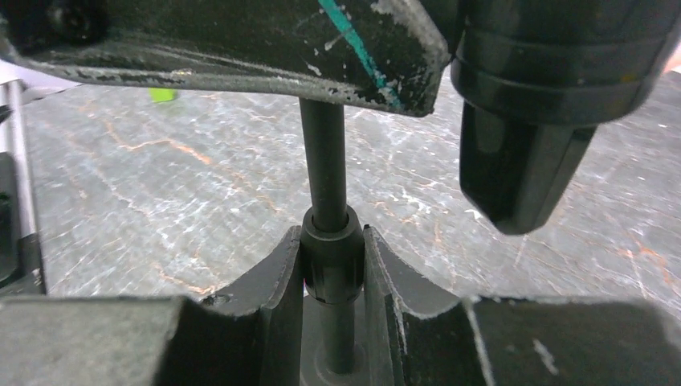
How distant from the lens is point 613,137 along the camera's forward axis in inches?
14.17

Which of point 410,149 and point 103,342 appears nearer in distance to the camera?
point 103,342

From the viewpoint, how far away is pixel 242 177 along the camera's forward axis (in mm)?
356

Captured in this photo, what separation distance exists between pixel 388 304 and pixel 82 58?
0.258 ft

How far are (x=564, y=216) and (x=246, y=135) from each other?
33.2 centimetres

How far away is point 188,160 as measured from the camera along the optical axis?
379 mm

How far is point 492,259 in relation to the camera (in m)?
0.275

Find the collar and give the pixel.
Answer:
[332, 249]

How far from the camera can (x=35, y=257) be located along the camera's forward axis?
0.304 metres

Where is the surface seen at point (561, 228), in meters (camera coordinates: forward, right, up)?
(0.290, 0.188, -0.029)

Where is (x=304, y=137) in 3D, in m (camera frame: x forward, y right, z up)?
(0.094, -0.009, 0.015)

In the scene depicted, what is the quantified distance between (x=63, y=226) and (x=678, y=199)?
0.561 m

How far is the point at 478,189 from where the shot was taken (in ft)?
0.247

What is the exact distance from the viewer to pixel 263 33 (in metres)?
0.062

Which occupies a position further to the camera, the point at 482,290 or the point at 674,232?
the point at 674,232

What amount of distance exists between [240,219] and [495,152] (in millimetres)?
281

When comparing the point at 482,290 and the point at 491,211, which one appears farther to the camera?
the point at 482,290

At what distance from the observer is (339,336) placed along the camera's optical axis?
0.136m
